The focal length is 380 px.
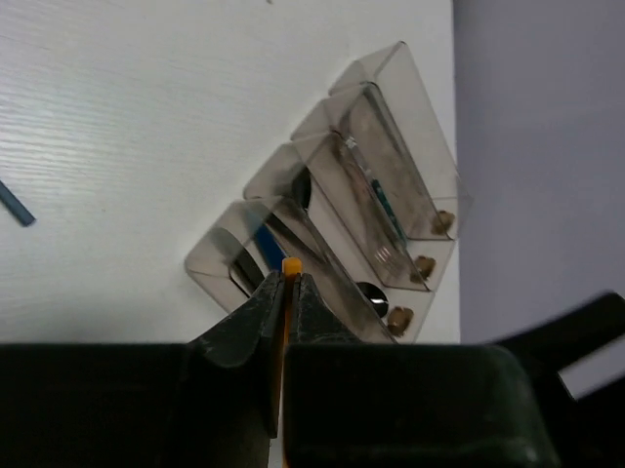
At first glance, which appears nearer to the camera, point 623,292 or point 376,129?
point 376,129

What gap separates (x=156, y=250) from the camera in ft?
0.895

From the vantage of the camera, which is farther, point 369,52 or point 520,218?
point 520,218

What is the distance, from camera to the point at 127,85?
0.256 metres

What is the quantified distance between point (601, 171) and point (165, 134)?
583mm

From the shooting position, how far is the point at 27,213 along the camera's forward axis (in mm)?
217

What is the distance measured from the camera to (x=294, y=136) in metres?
0.361

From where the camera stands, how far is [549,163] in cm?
58.1

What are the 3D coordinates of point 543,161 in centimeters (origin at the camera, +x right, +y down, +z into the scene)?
(36.8, -11.8, 58.7)

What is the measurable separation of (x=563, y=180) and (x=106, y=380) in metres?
0.680

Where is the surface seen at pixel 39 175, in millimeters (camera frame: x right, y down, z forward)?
(-156, -37, 222)

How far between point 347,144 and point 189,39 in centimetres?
19.3

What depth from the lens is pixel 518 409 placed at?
1.20 inches

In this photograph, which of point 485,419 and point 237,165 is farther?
point 237,165

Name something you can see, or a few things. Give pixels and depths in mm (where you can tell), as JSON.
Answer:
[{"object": "clear divided tray", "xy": [420, 117]}, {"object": "slim blue stick", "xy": [15, 205], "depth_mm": 213}]

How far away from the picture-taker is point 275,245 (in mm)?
345

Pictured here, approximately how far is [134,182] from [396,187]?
329 millimetres

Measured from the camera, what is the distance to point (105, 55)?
0.247 metres
